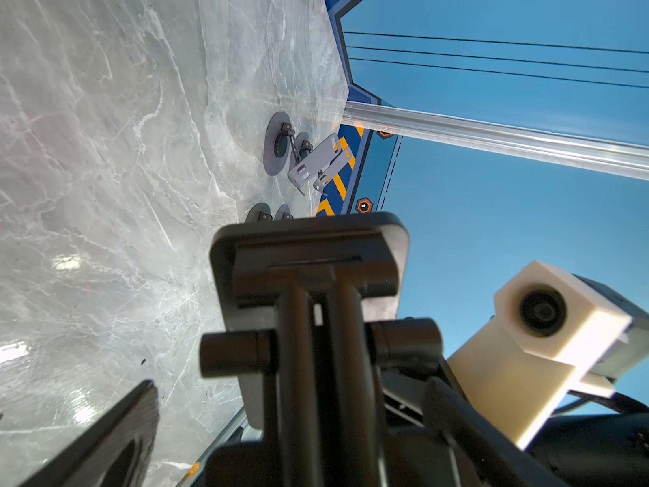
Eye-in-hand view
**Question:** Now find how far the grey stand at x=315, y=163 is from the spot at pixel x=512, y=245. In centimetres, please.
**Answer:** 54.5 centimetres

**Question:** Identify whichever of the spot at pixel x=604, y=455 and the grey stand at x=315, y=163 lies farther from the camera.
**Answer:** the grey stand at x=315, y=163

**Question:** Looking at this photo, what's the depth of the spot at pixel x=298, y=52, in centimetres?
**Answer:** 36.7 centimetres

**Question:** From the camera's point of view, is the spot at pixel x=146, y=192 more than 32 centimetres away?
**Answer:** nope

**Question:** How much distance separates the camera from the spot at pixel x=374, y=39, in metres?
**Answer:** 0.475 metres

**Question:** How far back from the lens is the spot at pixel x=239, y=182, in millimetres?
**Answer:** 318 millimetres

